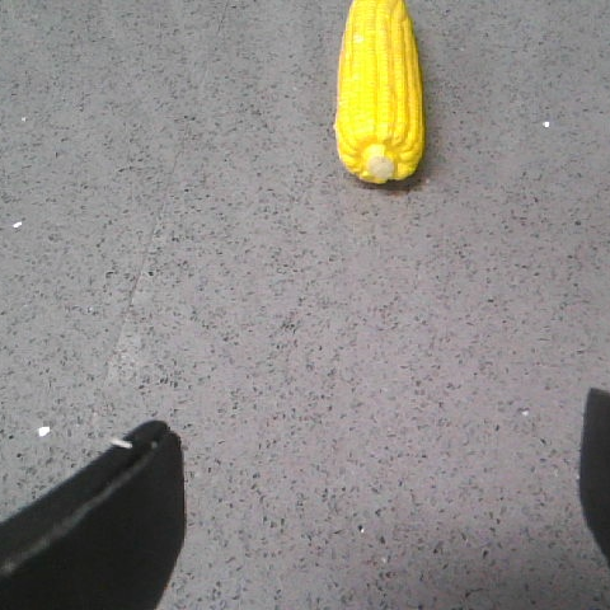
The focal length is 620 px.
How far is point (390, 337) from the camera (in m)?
0.310
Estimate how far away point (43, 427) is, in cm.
28.8
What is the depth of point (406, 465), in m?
0.274
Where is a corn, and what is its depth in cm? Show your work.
Pixel: (379, 120)
Edges: (338, 91), (421, 91)
Span in pixels = 421 - 338 = 83 px
Real span ~ 4.7 cm
Depth = focal length * real span / span in pixels = 620 * 4.7 / 83 = 35.1 cm
